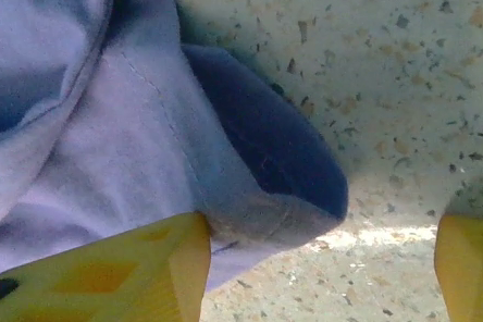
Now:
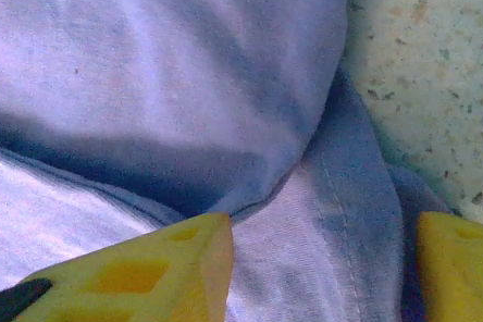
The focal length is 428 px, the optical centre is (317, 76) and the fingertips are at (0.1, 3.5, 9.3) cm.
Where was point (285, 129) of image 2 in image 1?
[70, 23]
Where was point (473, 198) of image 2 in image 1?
[288, 67]
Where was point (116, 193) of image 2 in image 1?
out of view
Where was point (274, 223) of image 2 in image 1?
[94, 129]
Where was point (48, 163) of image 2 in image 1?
out of view
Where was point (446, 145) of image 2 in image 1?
[251, 15]
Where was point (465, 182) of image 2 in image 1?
[276, 51]
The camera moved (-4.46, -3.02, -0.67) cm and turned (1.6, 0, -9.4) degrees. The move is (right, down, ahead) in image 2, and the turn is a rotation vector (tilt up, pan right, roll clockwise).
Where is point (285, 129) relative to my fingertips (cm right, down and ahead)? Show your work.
Same point in image 1: (70, 23)
Lens distortion: small
With the camera's turn undone = (70, 23) rotated by (-1.6, 0, 9.4) degrees = (82, -4)
Disparity in x = 82 - 285 = -203 px
Pixels from centre = 82 - 317 = -235 px
Depth = (focal length × move right - pixels from centre × move ahead) / disparity = (428 × (-4.46) - (-235) × (-0.67)) / (-203) = (-1908.88 - 157.45) / (-203) = -2066.33 / (-203) = 10.2 cm
Right of the camera = (x - centre x) × depth / focal length = (285 - 317) × 10.2 / 428 = -0.8 cm
Down from the camera = (y - centre y) × depth / focal length = (129 - 76) × 10.2 / 428 = 1.3 cm
From the fingertips = (right, down, depth) - fingertips = (-0.8, 1.3, 10.2) - (0.1, 3.5, 9.3) = (-0.9, -2.2, 0.9) cm
If I closed now, would that point be between the fingertips? no
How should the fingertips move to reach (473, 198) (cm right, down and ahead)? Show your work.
Same point in image 1: (288, 67)
Lens distortion: small
With the camera's turn undone = (288, 67) rotated by (-1.6, 0, 9.4) degrees = (289, 74)
Disparity in x = 289 - 473 = -184 px
Pixels from centre = 289 - 317 = -28 px
Depth = (focal length × move right - pixels from centre × move ahead) / disparity = (428 × (-4.46) - (-28) × (-0.67)) / (-184) = (-1908.88 - 18.76) / (-184) = -1927.64 / (-184) = 10.5 cm
Right of the camera = (x - centre x) × depth / focal length = (473 - 317) × 10.5 / 428 = 3.8 cm
Down from the camera = (y - centre y) × depth / focal length = (198 - 76) × 10.5 / 428 = 3.0 cm
From the fingertips = (right, down, depth) - fingertips = (3.8, 3.0, 10.5) - (0.1, 3.5, 9.3) = (3.7, -0.5, 1.2) cm
If I closed now, would that point be between the fingertips? maybe
